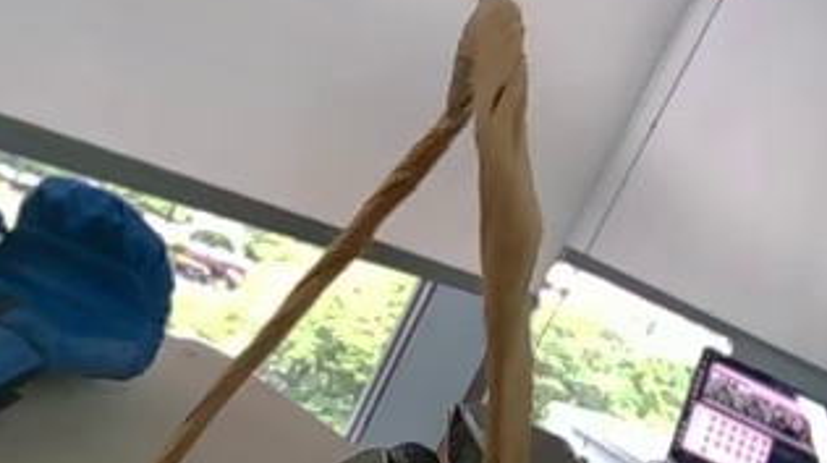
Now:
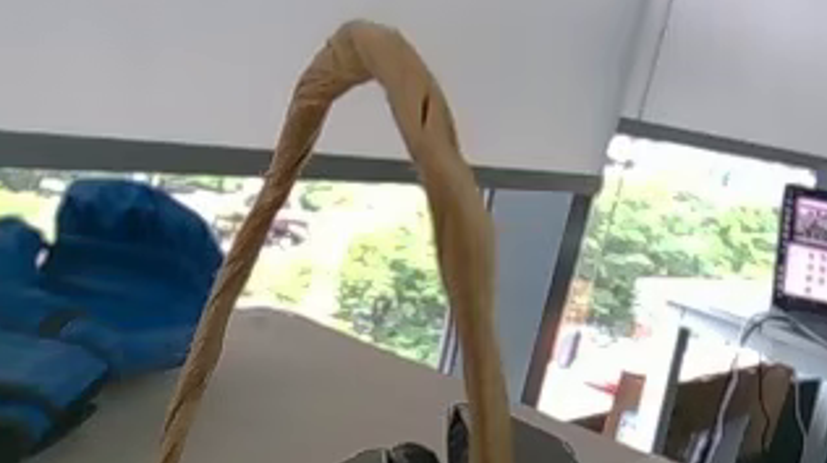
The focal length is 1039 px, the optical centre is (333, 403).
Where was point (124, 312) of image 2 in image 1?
[66, 312]
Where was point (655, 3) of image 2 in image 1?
[623, 151]
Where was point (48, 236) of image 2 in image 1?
[7, 222]
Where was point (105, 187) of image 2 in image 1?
[77, 188]
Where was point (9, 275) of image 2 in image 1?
out of view
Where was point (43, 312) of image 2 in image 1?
out of view
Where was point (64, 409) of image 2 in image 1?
out of view
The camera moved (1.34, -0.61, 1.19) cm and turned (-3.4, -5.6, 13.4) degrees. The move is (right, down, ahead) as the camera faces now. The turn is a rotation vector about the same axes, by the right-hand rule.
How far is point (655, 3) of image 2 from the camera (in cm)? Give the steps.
Match in image 1: (623, 151)
Lens distortion: small
Without the rotation = (623, 151) rotated by (3.4, 5.6, -13.4) degrees = (663, 0)
Shift in x = 663 − 655 = 8 px, too small to triangulate
Depth ≈ 154.4 cm
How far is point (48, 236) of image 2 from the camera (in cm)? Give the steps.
Match in image 1: (7, 222)
Lens distortion: small
Without the rotation = (7, 222) rotated by (3.4, 5.6, -13.4) degrees = (73, 232)
Shift in x = 73 − 48 = 25 px
Pixels from centre = 73 − 333 = -260 px
Depth = (focal length × move right − pixels from centre × move ahead) ÷ shift = (1039 × 1.34 − (-260) × 1.19) ÷ 25 = (1392.26 − (-309.4)) ÷ 25 = 1701.66 ÷ 25 = 68.1 cm
